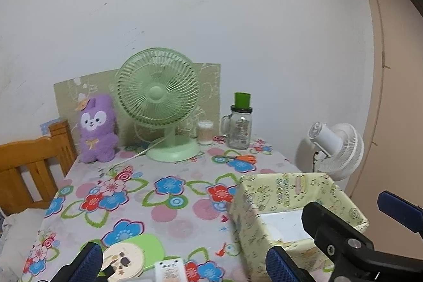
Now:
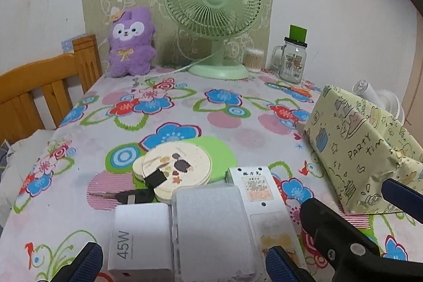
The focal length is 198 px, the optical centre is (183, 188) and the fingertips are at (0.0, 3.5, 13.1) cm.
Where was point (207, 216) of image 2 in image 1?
out of view
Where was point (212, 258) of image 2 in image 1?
out of view
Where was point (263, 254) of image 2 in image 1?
out of view
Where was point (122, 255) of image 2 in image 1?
out of view
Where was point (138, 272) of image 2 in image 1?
out of view
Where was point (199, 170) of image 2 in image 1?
[135, 265]
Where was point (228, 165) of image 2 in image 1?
[156, 259]
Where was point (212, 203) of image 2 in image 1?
out of view
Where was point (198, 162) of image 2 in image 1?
[135, 259]
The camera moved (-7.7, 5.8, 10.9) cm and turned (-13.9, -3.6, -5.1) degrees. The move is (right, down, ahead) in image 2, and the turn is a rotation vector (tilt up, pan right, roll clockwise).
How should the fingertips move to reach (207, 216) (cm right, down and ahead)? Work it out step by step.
Match in image 1: out of view, so can't triangulate
Depth by eye ≈ 14.5 cm
Right of the camera = (x - centre x) × depth / focal length = (207 - 183) × 14.5 / 198 = 1.8 cm
Down from the camera = (y - centre y) × depth / focal length = (216 - 188) × 14.5 / 198 = 2.1 cm
Offset = (right, down, depth) - fingertips = (1.8, 2.1, 14.5) - (0.0, 3.5, 13.1) = (1.8, -1.4, 1.4) cm
Would the fingertips close on that exact spot? no
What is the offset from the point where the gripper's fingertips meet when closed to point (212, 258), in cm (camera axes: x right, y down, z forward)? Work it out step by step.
Match in image 1: out of view, so can't triangulate
Depth by eye ≈ 12.4 cm
Right of the camera ≈ 2.0 cm
Down from the camera ≈ 4.6 cm
Offset = (right, down, depth) - fingertips = (2.0, 4.6, 12.4) - (0.0, 3.5, 13.1) = (2.0, 1.1, -0.7) cm
Would the fingertips close on that exact spot? yes
